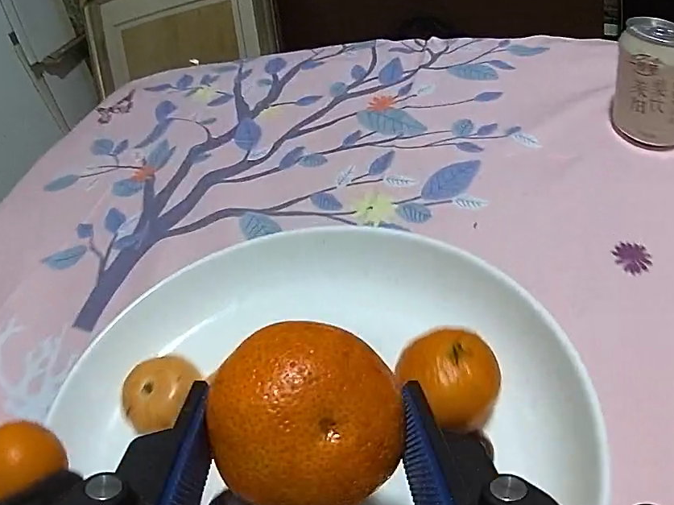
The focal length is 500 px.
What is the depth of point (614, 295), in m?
0.238
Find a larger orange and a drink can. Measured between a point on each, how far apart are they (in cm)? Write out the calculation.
Larger orange: pixel (303, 404), depth: about 10.2 cm
Drink can: pixel (656, 55), depth: about 26.2 cm
Gap across the image: about 30.4 cm
Depth gap = 26.2 - 10.2 = 16.0 cm
Distance = sqrt(gap across the image^2 + depth gap^2) = sqrt(30.4^2 + 16.0^2) = 34.4 cm
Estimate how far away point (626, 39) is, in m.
0.284
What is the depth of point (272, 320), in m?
0.269
